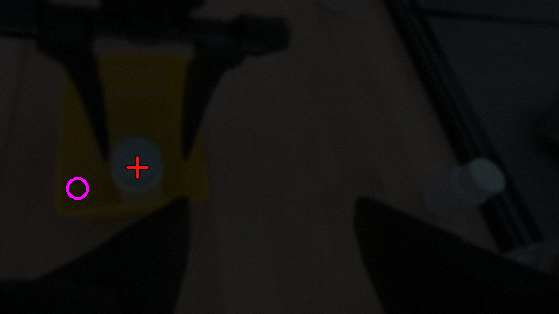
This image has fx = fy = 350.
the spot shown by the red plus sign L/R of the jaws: left
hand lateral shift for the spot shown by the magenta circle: left 14.6 cm
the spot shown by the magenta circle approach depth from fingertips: 16.7 cm
